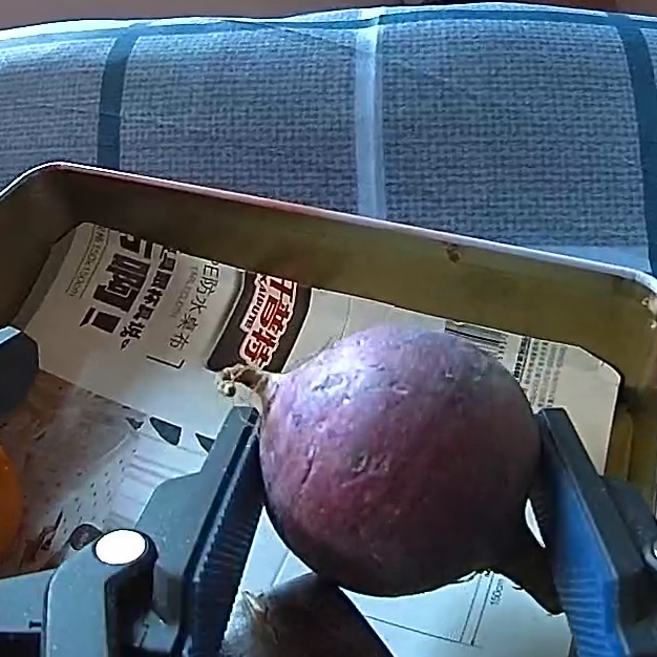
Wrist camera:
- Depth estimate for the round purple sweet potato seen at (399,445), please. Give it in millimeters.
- around 90 millimeters
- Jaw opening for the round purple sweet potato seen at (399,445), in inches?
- around 1.7 inches
